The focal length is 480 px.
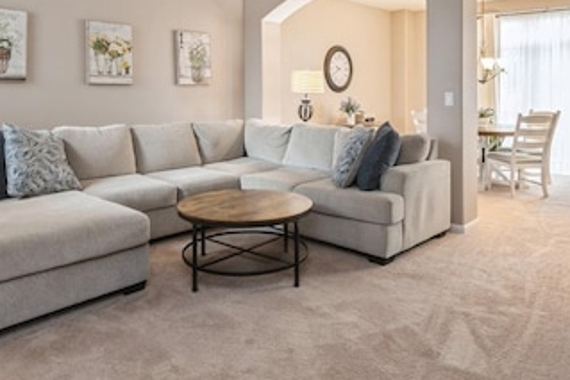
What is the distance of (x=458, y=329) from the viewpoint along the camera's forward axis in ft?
8.39

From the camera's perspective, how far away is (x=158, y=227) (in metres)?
3.85

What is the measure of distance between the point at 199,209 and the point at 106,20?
7.79 feet

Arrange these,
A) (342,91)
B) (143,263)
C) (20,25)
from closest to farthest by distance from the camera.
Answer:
(143,263) < (20,25) < (342,91)

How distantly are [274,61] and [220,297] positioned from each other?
11.4ft

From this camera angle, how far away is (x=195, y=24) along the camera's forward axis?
5051mm

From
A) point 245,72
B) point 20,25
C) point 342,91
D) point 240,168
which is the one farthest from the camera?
point 342,91

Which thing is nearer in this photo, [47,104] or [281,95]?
[47,104]

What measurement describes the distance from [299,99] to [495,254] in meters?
3.56

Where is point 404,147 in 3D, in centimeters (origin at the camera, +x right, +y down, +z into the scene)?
(95, -37, 383)

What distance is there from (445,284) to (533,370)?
3.01ft

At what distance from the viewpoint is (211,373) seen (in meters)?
2.17

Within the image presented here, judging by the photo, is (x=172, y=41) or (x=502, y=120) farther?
(x=502, y=120)

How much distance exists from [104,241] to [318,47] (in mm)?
4810

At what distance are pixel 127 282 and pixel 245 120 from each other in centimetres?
310

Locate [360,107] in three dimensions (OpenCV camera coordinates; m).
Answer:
(1.14, -1.29, 7.21)

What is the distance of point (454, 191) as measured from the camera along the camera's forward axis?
13.7 feet

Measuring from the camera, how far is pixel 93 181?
391 cm

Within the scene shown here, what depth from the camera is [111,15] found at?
4.32m

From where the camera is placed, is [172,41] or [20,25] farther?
[172,41]

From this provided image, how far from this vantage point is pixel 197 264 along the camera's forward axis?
3171 mm

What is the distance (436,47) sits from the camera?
13.3 ft

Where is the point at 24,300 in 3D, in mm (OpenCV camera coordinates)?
(-1296, 527, 2483)
